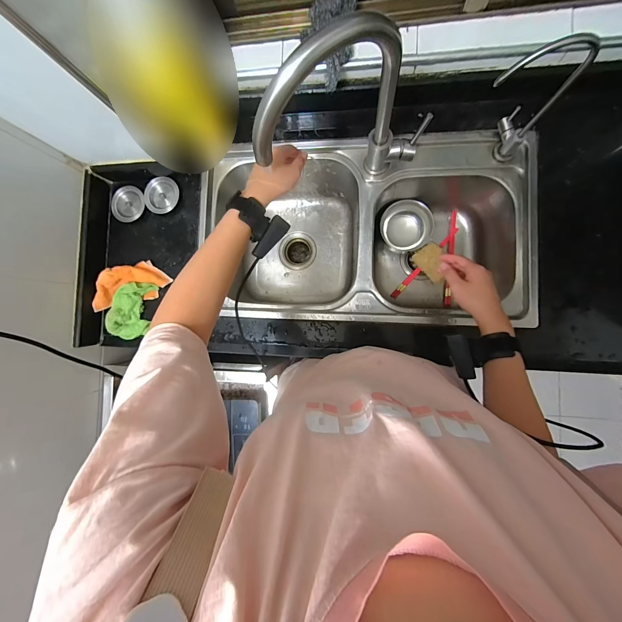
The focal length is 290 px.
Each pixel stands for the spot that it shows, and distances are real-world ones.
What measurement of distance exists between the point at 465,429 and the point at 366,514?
0.118 metres

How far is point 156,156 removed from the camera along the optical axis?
0.598m

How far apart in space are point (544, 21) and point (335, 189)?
0.461 m

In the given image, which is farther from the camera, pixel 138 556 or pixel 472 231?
pixel 472 231

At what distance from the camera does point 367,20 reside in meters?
0.285

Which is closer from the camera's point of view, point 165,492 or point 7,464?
point 165,492

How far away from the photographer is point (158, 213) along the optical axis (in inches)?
25.98

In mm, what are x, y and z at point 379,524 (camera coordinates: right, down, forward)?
(41, 129, 185)

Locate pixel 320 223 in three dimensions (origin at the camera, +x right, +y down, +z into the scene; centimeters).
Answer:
(2.8, -25.4, 83.2)

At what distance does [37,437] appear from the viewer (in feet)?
2.208

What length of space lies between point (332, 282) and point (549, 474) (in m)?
0.647

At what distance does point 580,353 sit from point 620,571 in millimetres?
547

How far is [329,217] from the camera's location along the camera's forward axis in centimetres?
82.4

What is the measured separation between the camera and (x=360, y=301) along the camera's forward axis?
0.623 metres

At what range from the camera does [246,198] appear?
1.281 ft

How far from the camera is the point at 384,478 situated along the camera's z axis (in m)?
0.213

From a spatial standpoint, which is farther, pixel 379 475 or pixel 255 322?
pixel 255 322

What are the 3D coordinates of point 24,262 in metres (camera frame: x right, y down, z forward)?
(-0.619, -0.107, 0.619)

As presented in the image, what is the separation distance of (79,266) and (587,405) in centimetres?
188.9

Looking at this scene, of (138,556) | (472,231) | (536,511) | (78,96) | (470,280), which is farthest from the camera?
(472,231)

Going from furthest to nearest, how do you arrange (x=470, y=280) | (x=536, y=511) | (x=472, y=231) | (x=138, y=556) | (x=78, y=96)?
(x=472, y=231) → (x=78, y=96) → (x=470, y=280) → (x=536, y=511) → (x=138, y=556)

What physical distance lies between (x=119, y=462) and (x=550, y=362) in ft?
2.277

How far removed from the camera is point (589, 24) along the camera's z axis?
19.09 inches
